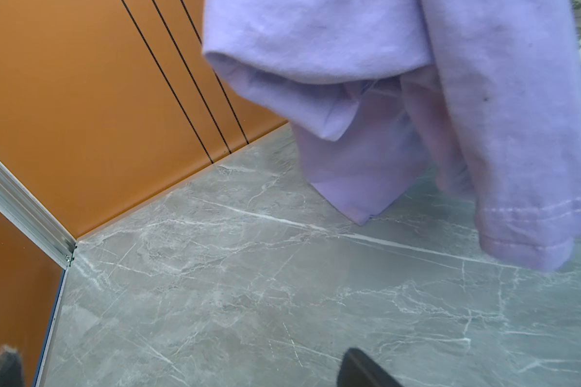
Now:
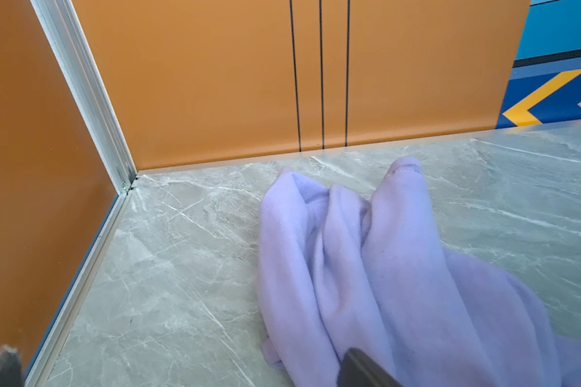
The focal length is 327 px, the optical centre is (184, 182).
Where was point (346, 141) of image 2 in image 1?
[247, 140]
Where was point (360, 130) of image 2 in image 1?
[254, 125]
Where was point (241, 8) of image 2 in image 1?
[106, 63]
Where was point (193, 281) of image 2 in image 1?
[139, 328]
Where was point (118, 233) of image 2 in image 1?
[64, 309]
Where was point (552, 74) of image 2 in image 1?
hidden
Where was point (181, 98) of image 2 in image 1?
[88, 158]
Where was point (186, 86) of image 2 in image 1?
[88, 146]
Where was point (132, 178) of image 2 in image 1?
[72, 248]
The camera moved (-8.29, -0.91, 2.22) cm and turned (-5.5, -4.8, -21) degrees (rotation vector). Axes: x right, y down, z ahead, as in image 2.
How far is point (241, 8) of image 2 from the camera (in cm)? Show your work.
Match in image 1: (106, 63)
Lens distortion: small, but non-square pixels can throw off triangulation
Depth: about 46.7 cm
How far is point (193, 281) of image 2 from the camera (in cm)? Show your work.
Match in image 1: (139, 328)
Lens distortion: small, but non-square pixels can throw off triangulation
Depth: about 40.1 cm
